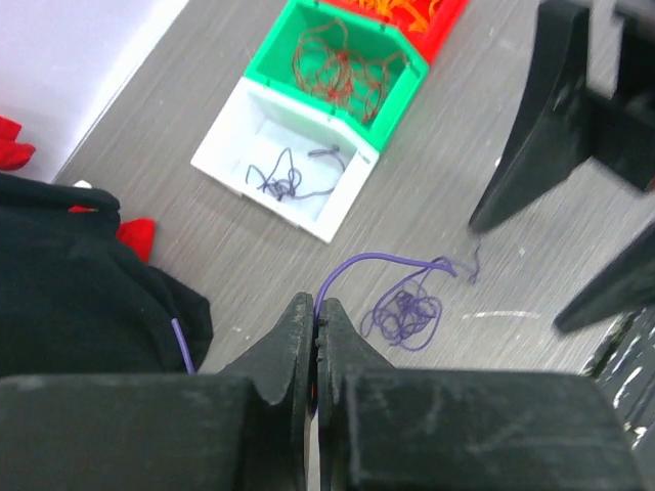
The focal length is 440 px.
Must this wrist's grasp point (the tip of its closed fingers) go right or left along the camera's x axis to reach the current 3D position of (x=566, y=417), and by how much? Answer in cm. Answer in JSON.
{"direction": "right", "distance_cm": 2.2}

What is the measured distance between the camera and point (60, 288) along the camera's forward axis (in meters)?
0.388

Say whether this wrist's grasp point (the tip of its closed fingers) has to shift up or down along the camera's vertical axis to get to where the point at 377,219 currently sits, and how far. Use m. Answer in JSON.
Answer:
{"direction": "up", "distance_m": 0.050}

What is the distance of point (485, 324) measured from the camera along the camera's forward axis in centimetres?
48.6

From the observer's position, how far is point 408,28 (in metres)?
0.564

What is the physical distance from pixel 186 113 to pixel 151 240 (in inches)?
7.40

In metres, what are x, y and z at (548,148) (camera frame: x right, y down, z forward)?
(0.112, -0.049, 0.227)

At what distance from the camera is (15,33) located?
0.516 m

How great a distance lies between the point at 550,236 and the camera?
49.0cm

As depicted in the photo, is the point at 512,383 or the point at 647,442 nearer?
the point at 512,383

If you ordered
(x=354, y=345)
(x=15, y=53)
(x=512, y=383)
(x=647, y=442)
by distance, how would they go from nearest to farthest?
(x=512, y=383)
(x=354, y=345)
(x=647, y=442)
(x=15, y=53)

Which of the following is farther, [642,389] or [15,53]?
[15,53]

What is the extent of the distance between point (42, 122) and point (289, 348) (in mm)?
665

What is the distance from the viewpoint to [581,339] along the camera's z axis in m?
0.464

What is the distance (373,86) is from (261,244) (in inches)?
9.64

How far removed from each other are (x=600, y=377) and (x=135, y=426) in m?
0.528

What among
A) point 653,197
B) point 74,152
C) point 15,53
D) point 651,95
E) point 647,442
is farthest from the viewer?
point 74,152

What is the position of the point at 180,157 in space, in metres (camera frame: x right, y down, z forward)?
(-0.204, -0.122, 0.609)

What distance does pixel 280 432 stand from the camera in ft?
0.159

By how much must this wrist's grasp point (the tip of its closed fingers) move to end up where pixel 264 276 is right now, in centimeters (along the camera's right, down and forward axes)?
(-7.4, 2.0, 40.0)

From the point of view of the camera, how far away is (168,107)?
629 millimetres

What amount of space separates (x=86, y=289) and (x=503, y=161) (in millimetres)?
373

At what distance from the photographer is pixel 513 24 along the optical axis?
0.545 metres

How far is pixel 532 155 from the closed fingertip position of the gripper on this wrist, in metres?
0.147

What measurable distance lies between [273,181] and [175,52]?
267 millimetres

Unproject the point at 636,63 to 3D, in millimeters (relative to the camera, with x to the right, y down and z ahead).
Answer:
(135, -79, 194)

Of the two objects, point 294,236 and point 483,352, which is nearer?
point 483,352
